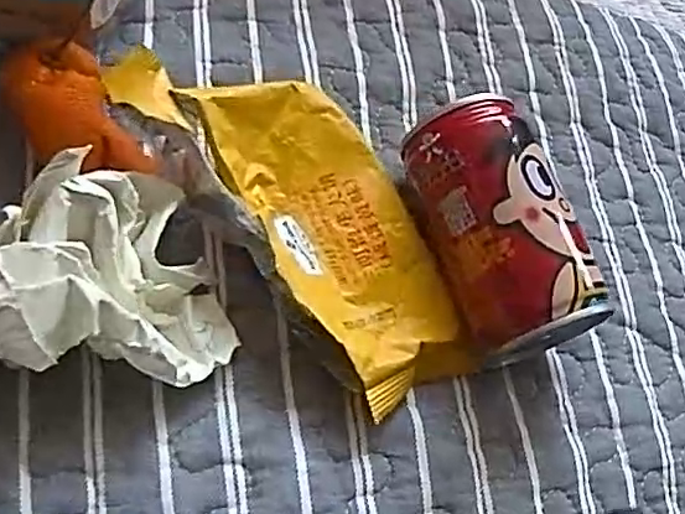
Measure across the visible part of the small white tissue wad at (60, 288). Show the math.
Actual size: about 6.0 cm
Edges: (52, 364), (75, 149)
Apparent size = sqrt((75 - 52)^2 + (364 - 149)^2) = 216 px
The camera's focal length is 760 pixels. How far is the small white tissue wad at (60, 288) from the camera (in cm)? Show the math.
Depth = focal length * actual size / apparent size = 760 * 6.0 / 216 = 21.1 cm
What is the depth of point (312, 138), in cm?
26.0
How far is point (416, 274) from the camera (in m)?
0.262
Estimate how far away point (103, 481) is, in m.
0.221
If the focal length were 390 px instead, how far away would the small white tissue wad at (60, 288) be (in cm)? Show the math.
Depth = focal length * actual size / apparent size = 390 * 6.0 / 216 = 10.8 cm
